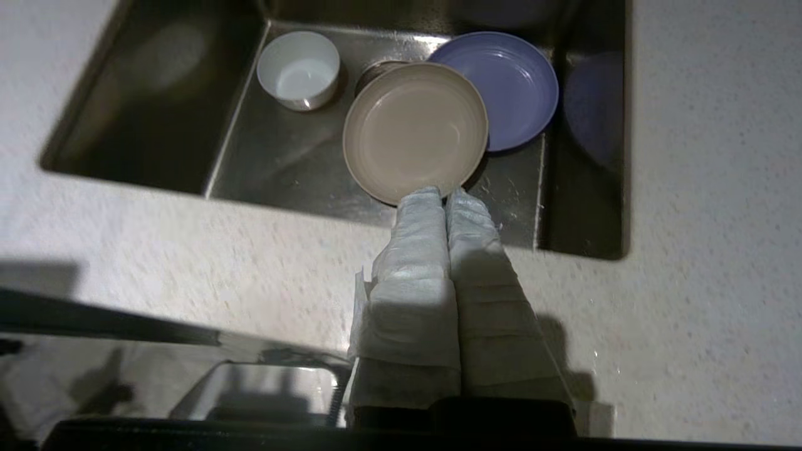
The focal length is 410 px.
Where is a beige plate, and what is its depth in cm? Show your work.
Position in the image: (416, 121)
Opposite edges: (343, 144), (487, 120)
Span in the image = √((487 - 343)² + (144 - 120)²) = 146 px
Real span ≈ 18.8 cm
Depth = focal length × real span / span in the image = 410 × 18.8 / 146 = 52.8 cm
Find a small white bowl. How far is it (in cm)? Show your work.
Position in the image: (299, 60)
Opposite edges: (257, 64), (337, 76)
Span in the image = √((337 - 257)² + (76 - 64)²) = 81 px
Real span ≈ 11.5 cm
Depth = focal length × real span / span in the image = 410 × 11.5 / 81 = 58.2 cm
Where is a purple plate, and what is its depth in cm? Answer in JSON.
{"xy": [499, 61], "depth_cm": 57.1}
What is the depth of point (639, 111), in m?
0.321
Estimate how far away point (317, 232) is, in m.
0.309
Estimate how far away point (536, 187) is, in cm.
51.8
